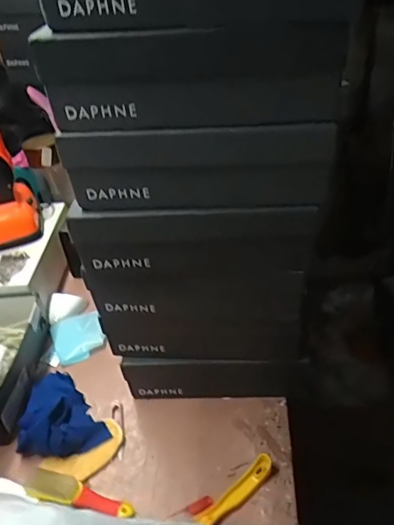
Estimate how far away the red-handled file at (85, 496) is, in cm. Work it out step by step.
Opposite edges: (23, 483), (134, 511)
Real size ≈ 15.9 cm
Apparent size = √((134 − 23)² + (511 − 483)²) = 114 px
Focal length ≈ 470 px
Depth = focal length × real size ÷ apparent size = 470 × 15.9 ÷ 114 = 65.6 cm
